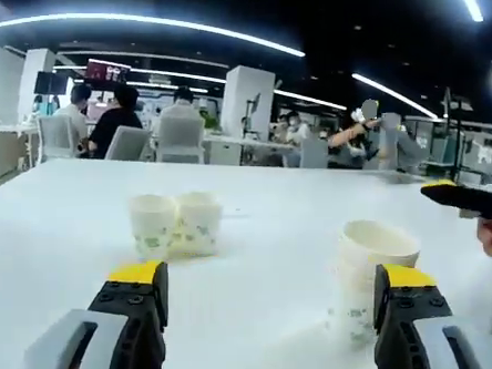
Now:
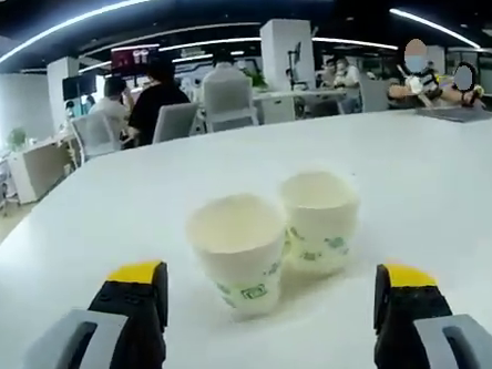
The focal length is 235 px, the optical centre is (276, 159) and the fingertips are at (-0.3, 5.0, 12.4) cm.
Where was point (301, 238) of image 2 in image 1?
[185, 224]
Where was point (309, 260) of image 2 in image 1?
[187, 240]
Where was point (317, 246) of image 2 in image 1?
[192, 230]
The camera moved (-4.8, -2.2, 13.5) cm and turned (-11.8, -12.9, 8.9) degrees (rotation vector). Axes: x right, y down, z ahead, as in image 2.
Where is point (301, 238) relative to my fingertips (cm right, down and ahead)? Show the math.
Match in image 1: (185, 224)
Lens distortion: too large to triangulate
Depth by eye: about 19.3 cm
Right of the camera: about 2.2 cm
Down from the camera: about 6.8 cm
Offset = (right, down, depth) - fingertips = (2.2, 6.8, 19.3) - (-0.3, 5.0, 12.4) = (2.5, 1.8, 6.9) cm
Between the fingers? no
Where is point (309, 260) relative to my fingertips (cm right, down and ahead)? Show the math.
Match in image 1: (187, 240)
Lens distortion: too large to triangulate
Depth by eye: about 20.0 cm
Right of the camera: about 3.1 cm
Down from the camera: about 9.3 cm
Offset = (right, down, depth) - fingertips = (3.1, 9.3, 20.0) - (-0.3, 5.0, 12.4) = (3.4, 4.3, 7.6) cm
Between the fingers? no
